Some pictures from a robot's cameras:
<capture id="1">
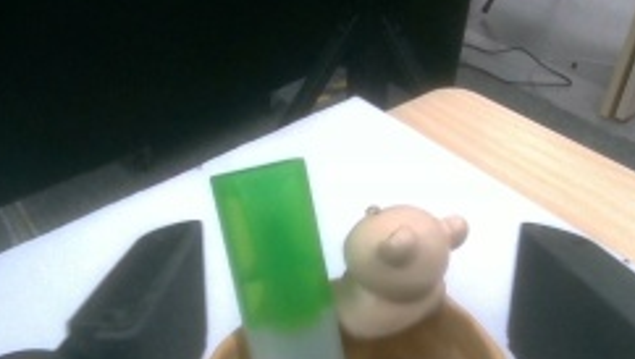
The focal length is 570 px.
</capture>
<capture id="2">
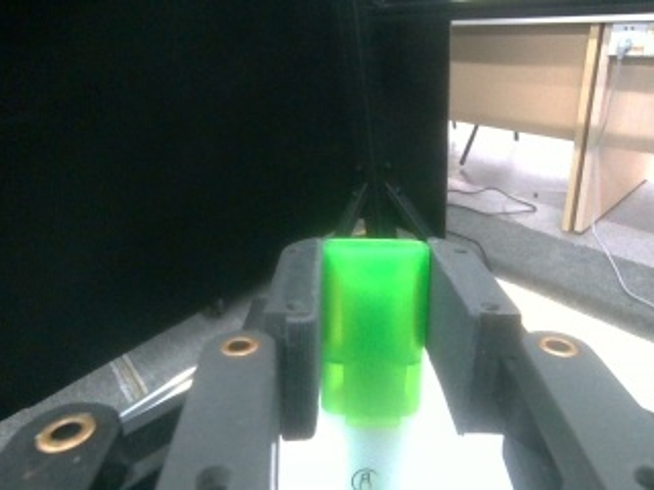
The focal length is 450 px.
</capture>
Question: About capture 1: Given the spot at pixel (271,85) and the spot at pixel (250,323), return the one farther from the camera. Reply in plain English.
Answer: Between the spot at pixel (271,85) and the spot at pixel (250,323), the greater distance from the camera belongs to the spot at pixel (271,85).

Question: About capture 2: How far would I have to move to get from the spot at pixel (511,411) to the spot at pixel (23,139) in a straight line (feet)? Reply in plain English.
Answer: The Euclidean distance from the spot at pixel (511,411) to the spot at pixel (23,139) measures 3.4 feet.

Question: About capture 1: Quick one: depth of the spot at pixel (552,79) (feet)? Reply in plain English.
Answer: The z-distance from the camera to the spot at pixel (552,79) is 5.7 feet.

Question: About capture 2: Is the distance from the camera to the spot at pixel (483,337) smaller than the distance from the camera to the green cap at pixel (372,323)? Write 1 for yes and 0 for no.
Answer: 1

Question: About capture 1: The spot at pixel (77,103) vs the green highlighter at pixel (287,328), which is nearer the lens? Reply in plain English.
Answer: Of the spot at pixel (77,103) and the green highlighter at pixel (287,328), the shallower in depth is the green highlighter at pixel (287,328).

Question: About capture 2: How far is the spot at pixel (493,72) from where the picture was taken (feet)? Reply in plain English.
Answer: The spot at pixel (493,72) appears at a camera distance of 5.0 feet.

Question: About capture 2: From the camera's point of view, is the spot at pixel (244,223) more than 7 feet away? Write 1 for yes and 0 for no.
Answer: 0

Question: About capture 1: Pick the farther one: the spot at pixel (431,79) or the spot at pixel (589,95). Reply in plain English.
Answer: Of the pair the spot at pixel (431,79) and the spot at pixel (589,95), the one farther out is the spot at pixel (589,95).

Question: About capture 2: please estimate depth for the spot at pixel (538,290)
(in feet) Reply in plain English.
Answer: The z-distance from the camera to the spot at pixel (538,290) is 4.4 feet.

